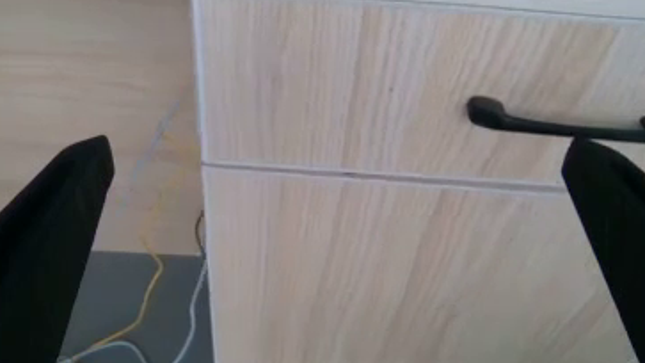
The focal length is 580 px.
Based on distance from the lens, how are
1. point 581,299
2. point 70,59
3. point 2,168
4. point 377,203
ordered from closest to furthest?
point 377,203 < point 581,299 < point 70,59 < point 2,168

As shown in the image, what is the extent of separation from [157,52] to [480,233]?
0.657m

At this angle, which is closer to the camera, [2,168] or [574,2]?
[574,2]

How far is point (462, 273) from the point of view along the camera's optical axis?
0.455 m

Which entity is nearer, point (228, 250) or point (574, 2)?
point (574, 2)

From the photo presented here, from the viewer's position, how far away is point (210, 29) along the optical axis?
289mm

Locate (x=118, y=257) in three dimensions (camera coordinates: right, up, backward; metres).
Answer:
(-0.447, -0.168, -1.278)

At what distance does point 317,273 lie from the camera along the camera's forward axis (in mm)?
454

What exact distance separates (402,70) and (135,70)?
2.372 ft

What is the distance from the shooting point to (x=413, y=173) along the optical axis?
1.201 feet

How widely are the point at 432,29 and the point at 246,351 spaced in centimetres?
38.1

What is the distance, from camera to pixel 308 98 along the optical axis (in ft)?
1.045

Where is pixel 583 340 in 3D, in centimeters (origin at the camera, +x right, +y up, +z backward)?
(23.9, -14.6, -54.8)

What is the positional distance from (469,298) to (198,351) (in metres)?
0.803

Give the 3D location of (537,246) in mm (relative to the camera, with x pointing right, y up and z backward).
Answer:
(155, -48, -430)

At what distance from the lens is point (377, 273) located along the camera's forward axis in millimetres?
455

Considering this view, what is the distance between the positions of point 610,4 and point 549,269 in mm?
232

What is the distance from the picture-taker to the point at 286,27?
0.287 m

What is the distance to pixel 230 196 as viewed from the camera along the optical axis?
14.98 inches

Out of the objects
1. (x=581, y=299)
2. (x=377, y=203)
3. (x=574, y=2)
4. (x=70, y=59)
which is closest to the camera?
(x=574, y=2)

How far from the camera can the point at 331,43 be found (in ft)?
0.965

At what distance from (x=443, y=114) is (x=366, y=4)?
0.083 metres
